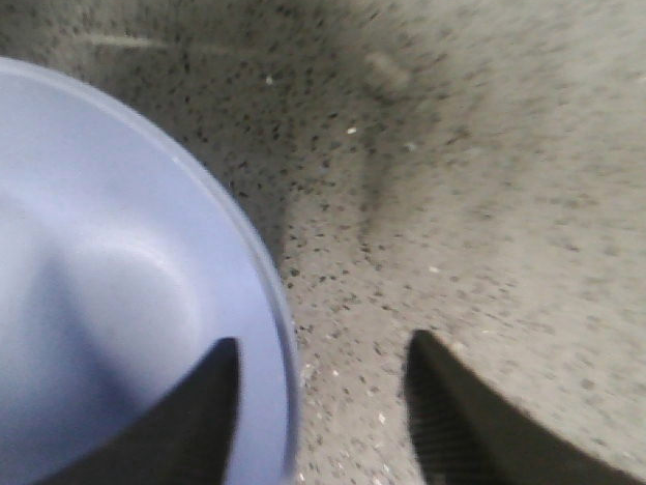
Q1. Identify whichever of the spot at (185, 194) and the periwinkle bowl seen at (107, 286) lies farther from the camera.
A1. the periwinkle bowl seen at (107, 286)

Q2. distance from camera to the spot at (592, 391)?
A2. 17.2 cm

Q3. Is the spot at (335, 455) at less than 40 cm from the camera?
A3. yes

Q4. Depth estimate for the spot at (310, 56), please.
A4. 17.0 cm

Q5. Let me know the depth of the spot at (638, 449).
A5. 17.3 cm

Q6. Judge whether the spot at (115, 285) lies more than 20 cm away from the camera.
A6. no

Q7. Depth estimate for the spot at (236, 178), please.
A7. 17.4 cm

